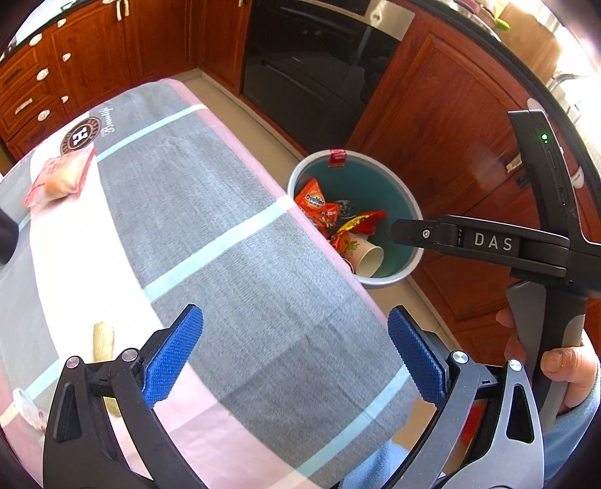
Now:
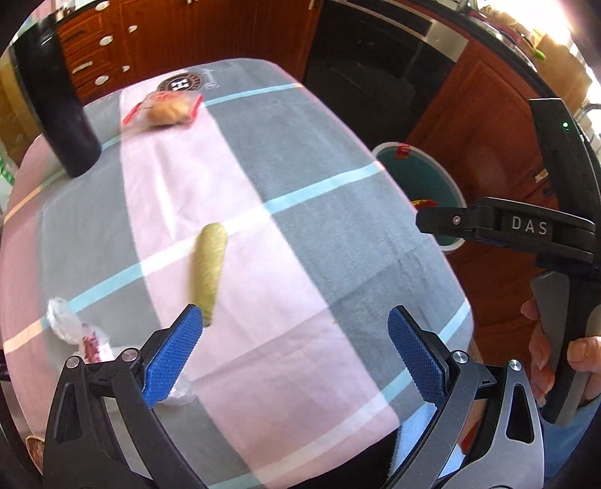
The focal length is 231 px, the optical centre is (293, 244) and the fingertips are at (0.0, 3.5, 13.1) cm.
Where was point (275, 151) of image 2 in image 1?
[156, 213]
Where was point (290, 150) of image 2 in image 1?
[172, 208]
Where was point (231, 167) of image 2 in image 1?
[111, 247]
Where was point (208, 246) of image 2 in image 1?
[97, 350]
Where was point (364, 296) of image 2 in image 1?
[261, 385]
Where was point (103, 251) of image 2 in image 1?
[35, 350]
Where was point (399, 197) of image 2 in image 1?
[312, 243]
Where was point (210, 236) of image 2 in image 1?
[97, 338]
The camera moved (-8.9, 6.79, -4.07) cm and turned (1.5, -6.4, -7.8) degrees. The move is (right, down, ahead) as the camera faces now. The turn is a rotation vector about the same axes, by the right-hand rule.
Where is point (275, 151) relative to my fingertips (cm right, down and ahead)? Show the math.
Same point in image 1: (156, 213)
Lens distortion: too large to triangulate
Depth ≈ 25.6 cm
Right of the camera ≈ -2.1 cm
Down from the camera ≈ -11.0 cm
From the fingertips = (right, down, depth) - fingertips = (-2.1, -11.0, 25.6) - (0.0, 3.5, 13.1) = (-2.1, -14.5, 12.5) cm
Would the fingertips close on that exact spot? no
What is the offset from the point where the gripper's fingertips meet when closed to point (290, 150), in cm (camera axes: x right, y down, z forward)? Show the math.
Same point in image 1: (172, 208)
Lens distortion: too large to triangulate
Depth ≈ 26.0 cm
Right of the camera ≈ -0.4 cm
Down from the camera ≈ -11.2 cm
From the fingertips = (right, down, depth) - fingertips = (-0.4, -11.2, 26.0) - (0.0, 3.5, 13.1) = (-0.4, -14.7, 12.9) cm
Would the fingertips close on that exact spot? no
